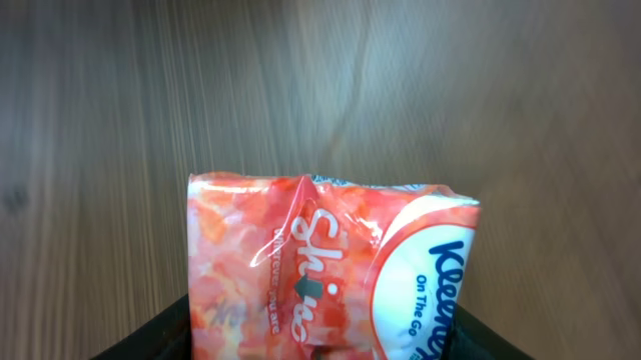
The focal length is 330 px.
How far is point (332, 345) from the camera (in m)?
0.073
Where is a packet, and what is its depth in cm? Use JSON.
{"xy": [328, 256], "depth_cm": 7.4}
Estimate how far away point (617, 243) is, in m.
0.129
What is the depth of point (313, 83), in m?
0.157
